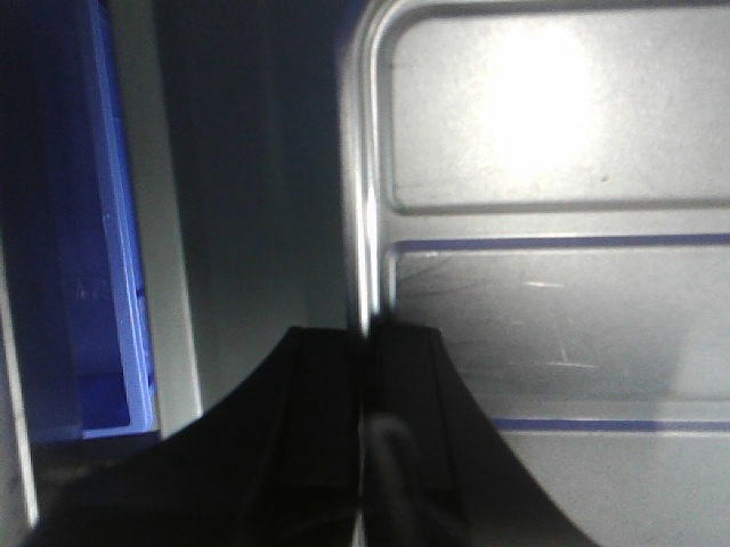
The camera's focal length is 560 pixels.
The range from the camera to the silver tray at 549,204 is eleven centimetres.
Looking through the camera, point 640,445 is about twelve centimetres away.
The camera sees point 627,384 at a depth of twelve centimetres.
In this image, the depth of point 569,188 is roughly eleven centimetres.
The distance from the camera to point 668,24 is ten centimetres.
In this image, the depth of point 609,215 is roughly eleven centimetres.
